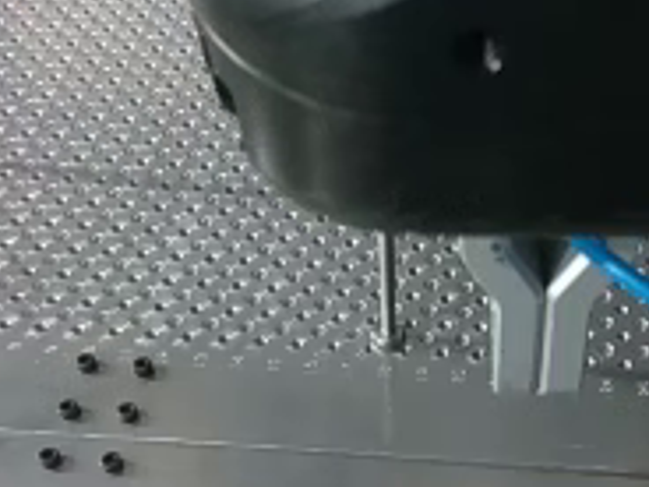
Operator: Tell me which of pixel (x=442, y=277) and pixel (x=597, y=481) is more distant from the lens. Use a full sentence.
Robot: When pixel (x=442, y=277) and pixel (x=597, y=481) are compared by camera distance, the farther is pixel (x=442, y=277).
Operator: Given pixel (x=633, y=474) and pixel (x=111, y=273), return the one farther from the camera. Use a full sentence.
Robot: Of pixel (x=633, y=474) and pixel (x=111, y=273), the one farther from the camera is pixel (x=111, y=273).
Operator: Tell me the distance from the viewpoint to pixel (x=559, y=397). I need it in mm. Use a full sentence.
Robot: From where the picture was taken, pixel (x=559, y=397) is about 555mm away.
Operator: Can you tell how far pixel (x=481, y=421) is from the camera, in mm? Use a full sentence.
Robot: From the lens, pixel (x=481, y=421) is about 549mm away.
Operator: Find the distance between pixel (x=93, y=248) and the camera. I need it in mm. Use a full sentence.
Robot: The camera is separated from pixel (x=93, y=248) by 657mm.
